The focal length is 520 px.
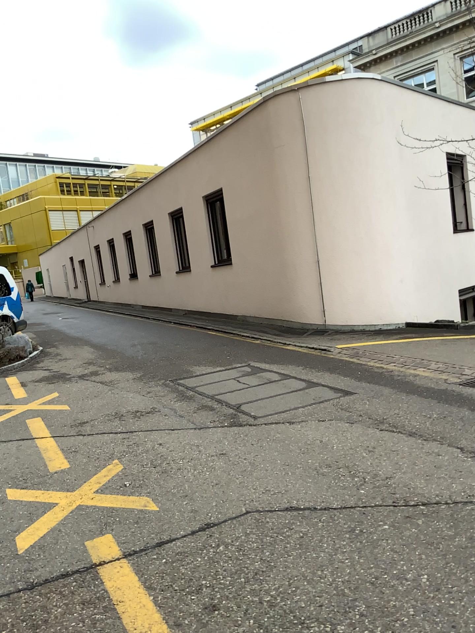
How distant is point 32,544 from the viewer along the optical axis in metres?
2.83

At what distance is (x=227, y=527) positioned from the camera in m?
2.85

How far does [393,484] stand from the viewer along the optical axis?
3.18 metres

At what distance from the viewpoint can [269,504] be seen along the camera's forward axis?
10.1 feet

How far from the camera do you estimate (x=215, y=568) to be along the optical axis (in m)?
2.48

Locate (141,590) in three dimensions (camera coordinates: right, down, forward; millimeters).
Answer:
(-427, 1262, 2354)

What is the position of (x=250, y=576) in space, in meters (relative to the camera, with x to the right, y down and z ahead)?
(0.06, 1.22, 2.40)

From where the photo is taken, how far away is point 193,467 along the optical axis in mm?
3719

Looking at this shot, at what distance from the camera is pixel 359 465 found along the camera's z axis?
3512 mm

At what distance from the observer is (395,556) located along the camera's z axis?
8.04 ft

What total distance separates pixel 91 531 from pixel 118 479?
61cm

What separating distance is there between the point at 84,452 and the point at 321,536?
7.33ft

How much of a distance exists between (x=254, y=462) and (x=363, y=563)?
139cm

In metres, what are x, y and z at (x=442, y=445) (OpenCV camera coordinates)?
(1.45, 0.95, 3.69)

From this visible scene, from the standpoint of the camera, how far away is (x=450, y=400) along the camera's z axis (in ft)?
15.2
